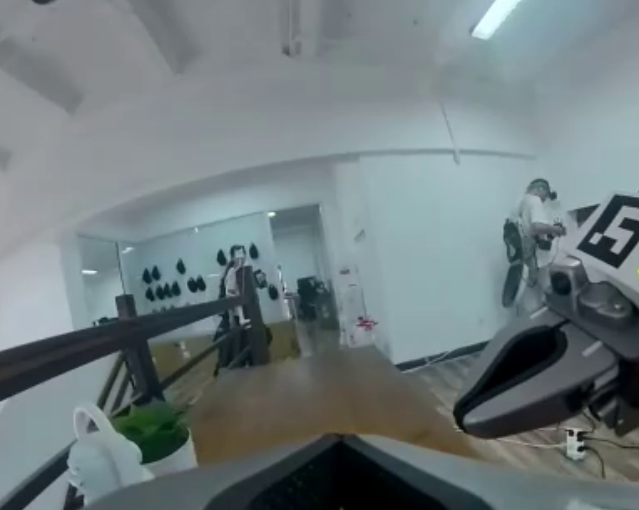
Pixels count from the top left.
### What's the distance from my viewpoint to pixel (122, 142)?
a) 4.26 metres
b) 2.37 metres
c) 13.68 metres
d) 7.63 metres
b

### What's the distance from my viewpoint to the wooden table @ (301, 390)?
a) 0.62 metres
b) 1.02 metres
a

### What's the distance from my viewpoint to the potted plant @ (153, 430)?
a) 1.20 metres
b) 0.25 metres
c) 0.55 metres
b

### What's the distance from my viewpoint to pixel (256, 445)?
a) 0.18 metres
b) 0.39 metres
b

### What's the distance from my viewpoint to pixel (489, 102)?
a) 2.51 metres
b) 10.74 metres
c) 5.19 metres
a

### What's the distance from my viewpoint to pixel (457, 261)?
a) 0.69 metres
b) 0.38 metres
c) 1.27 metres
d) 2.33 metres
d

